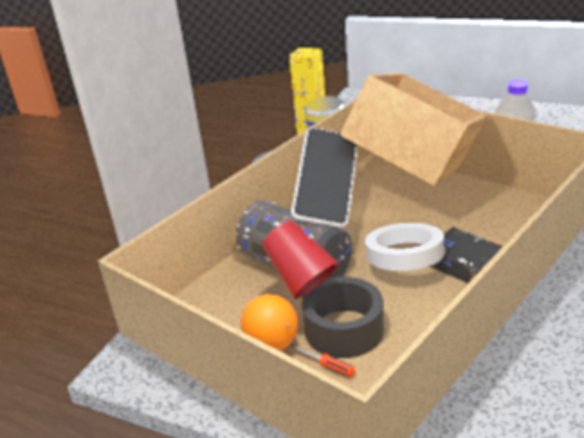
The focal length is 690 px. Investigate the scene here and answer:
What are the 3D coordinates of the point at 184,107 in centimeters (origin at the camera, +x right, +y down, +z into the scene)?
(-42.3, -44.0, 273.0)

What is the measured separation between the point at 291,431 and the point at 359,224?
0.419 meters

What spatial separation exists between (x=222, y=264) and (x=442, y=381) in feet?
1.285

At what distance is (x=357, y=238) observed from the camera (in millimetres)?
1046

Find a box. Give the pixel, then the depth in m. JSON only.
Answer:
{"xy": [465, 255], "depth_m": 0.939}

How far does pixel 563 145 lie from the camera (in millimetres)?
1039

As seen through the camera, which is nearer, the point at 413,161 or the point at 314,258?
the point at 314,258

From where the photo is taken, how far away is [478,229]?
1.037 metres

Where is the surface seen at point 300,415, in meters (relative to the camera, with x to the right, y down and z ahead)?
(0.008, 0.202, 0.709)

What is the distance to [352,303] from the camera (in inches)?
35.37

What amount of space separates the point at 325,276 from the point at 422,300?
14.0 centimetres

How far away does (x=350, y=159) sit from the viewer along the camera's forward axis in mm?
983

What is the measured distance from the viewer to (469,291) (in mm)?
741

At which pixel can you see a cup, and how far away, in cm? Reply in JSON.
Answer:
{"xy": [298, 258], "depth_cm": 82.1}

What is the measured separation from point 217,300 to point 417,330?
0.900ft

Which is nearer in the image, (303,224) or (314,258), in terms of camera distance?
(314,258)

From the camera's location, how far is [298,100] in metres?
1.291

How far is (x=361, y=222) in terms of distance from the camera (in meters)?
1.083
